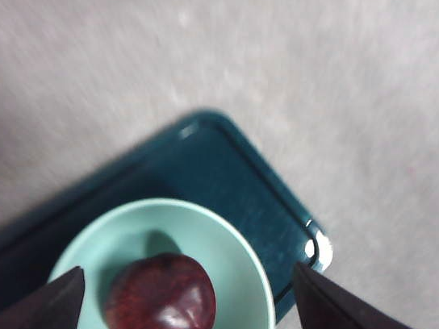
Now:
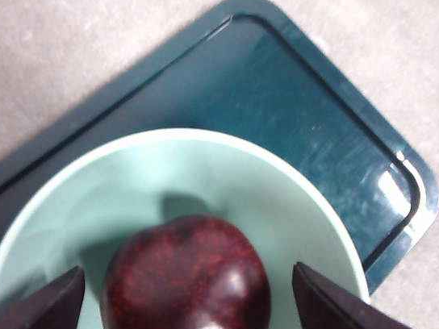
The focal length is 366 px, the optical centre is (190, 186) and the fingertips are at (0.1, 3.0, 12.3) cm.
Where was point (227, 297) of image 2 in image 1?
[191, 301]
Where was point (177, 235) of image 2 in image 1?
[162, 263]
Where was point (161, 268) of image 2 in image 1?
[153, 282]
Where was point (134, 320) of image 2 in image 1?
[134, 312]
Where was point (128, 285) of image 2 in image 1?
[132, 291]
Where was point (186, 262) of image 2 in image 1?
[167, 279]
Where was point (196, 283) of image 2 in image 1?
[173, 292]
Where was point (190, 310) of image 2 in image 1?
[169, 307]
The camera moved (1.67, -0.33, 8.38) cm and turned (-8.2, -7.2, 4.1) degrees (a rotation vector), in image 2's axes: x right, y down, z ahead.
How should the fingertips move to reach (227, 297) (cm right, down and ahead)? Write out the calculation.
In image 1: (191, 301)
Lens distortion: small
Without the rotation = (191, 301) rotated by (8.2, 7.2, -4.1) degrees = (243, 244)
Shift in y = 244 − 297 = -53 px
Pixels from centre = 244 − 186 = 58 px
Depth = (focal length × move down − pixels from centre × move ahead) / shift = (366 × (-0.33) − 58 × 8.38) / (-53) = (-120.78 − 486.04) / (-53) = -606.82 / (-53) = 11.4 cm
Right of the camera = (x − centre x) × depth / focal length = (227 − 190) × 11.4 / 366 = 1.2 cm
Down from the camera = (y − centre y) × depth / focal length = (297 − 186) × 11.4 / 366 = 3.5 cm
From the fingertips = (right, down, depth) − fingertips = (1.2, 3.5, 11.4) − (0.1, 3.0, 12.3) = (1.1, 0.5, -0.9) cm
Would closing now pinch that exact spot? yes
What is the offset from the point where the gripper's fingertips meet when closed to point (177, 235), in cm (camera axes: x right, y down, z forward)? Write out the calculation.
In image 1: (162, 263)
Lens distortion: small
Without the rotation = (162, 263) rotated by (8.2, 7.2, -4.1) degrees = (212, 210)
Shift in x = 212 − 177 = 35 px
Pixels from centre = 212 − 190 = 22 px
Depth = (focal length × move right − pixels from centre × move ahead) / shift = (366 × 1.67 − 22 × 8.38) / 35 = (611.22 − 184.36) / 35 = 426.86 / 35 = 12.2 cm
Right of the camera = (x − centre x) × depth / focal length = (177 − 190) × 12.2 / 366 = -0.4 cm
Down from the camera = (y − centre y) × depth / focal length = (235 − 186) × 12.2 / 366 = 1.6 cm
From the fingertips = (right, down, depth) − fingertips = (-0.4, 1.6, 12.2) − (0.1, 3.0, 12.3) = (-0.5, -1.4, -0.1) cm
Would closing now pinch that exact spot? maybe
